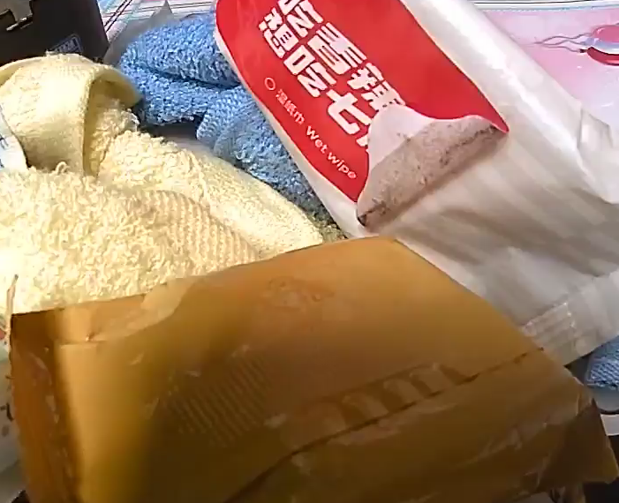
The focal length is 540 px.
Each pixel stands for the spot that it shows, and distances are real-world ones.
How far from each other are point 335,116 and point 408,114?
0.049 ft

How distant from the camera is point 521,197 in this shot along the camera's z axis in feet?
0.27

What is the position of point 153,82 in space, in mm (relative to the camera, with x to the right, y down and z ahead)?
(-44, -47, 143)

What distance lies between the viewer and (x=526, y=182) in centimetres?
8.0

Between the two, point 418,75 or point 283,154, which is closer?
point 418,75

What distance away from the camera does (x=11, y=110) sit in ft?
0.40

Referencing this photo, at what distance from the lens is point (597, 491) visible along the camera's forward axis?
0.08m

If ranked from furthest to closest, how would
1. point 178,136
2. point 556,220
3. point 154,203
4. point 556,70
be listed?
point 556,70 > point 178,136 > point 154,203 > point 556,220

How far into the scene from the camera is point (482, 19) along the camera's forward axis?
0.241ft

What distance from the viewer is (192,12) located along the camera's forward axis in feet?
0.82

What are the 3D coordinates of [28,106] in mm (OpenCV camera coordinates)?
(-71, -37, 121)

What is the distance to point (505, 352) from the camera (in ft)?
0.24

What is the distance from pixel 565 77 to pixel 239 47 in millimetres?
145

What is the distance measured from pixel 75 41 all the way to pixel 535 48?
0.591ft

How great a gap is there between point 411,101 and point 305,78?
21 mm

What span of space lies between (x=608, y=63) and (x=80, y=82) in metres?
0.20

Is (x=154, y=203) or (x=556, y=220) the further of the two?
(x=154, y=203)

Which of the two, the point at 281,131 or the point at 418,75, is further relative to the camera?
the point at 281,131

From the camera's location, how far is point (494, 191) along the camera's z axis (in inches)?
3.32

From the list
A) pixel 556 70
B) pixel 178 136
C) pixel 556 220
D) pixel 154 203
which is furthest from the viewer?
pixel 556 70

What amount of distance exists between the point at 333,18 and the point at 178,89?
0.217 ft

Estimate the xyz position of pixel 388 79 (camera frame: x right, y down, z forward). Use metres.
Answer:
(0.013, -0.028, 0.085)

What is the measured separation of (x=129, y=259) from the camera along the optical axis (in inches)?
3.64
